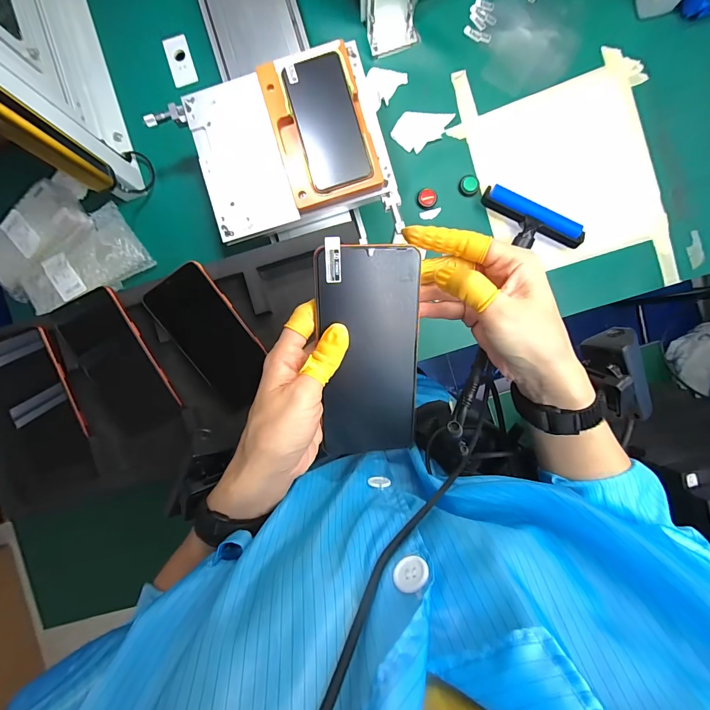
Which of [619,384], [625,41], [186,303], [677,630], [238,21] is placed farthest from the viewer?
[625,41]

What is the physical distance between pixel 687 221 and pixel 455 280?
564 mm

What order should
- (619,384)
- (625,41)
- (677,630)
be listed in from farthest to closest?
1. (625,41)
2. (619,384)
3. (677,630)

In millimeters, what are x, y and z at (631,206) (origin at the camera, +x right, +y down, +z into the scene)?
(436, -234, 551)

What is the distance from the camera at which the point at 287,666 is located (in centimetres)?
15.5

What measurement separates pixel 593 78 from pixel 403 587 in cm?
73.9

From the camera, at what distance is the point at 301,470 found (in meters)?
0.249

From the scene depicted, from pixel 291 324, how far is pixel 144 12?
64.7 cm

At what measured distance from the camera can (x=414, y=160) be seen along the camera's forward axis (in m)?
0.552

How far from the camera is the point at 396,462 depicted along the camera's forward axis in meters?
0.349

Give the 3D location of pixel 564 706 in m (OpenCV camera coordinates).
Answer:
(0.073, 0.122, 0.121)

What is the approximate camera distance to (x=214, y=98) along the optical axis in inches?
17.66

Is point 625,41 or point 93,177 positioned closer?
point 93,177

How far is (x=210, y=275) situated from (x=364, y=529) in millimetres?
303

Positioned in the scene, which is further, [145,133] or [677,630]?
[145,133]

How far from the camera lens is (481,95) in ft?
1.788

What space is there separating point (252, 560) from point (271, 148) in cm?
45.3

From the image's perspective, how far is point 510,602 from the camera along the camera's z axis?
160 millimetres

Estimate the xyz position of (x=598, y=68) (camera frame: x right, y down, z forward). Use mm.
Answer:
(374, -439, 536)

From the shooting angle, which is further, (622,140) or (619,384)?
(622,140)

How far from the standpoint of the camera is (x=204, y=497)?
0.809ft

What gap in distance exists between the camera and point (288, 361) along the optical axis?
24.6cm

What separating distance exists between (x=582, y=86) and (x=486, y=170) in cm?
19.1
